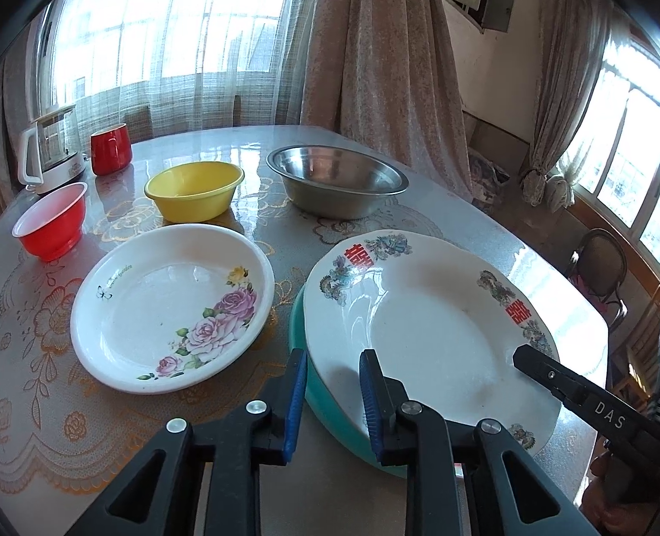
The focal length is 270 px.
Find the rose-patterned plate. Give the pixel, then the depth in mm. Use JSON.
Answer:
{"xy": [172, 307], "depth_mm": 167}

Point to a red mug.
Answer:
[111,149]

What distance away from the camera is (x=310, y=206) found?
29.1 cm

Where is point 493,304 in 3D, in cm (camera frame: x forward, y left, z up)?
(19.7, -14.2, -3.0)

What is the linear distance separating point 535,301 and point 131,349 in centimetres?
42.0

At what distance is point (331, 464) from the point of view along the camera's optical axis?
112mm

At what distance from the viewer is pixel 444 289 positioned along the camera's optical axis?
0.692 feet

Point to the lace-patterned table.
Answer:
(45, 399)

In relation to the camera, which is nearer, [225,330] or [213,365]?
[213,365]

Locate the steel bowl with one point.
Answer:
[336,186]

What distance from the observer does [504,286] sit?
0.20 m

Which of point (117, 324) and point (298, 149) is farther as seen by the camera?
point (298, 149)

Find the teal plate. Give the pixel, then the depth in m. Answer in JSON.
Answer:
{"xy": [330, 410], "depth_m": 0.111}

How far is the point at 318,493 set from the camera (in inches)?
3.85

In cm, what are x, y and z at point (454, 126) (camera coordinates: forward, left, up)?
(113.1, -64.3, 74.9)

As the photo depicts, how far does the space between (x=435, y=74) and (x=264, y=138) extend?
3.010 ft

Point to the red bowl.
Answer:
(51,227)

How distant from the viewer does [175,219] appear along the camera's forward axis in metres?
0.24

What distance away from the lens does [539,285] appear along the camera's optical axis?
0.30m

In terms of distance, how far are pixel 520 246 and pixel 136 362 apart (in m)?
0.55

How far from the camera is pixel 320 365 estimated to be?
0.388 ft

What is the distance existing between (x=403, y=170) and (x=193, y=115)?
0.76 metres

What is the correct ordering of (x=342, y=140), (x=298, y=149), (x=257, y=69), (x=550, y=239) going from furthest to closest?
(x=550, y=239) → (x=257, y=69) → (x=342, y=140) → (x=298, y=149)
